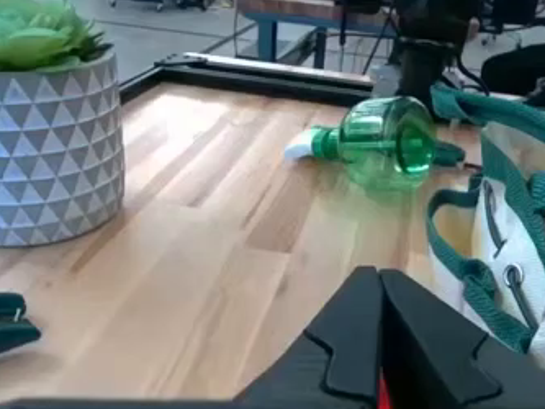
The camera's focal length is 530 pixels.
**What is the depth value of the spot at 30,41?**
That's 35.3cm.

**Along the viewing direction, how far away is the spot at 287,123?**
The camera is 65.0cm from the spot at 287,123.

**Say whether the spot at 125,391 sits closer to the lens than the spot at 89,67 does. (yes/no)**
Yes.

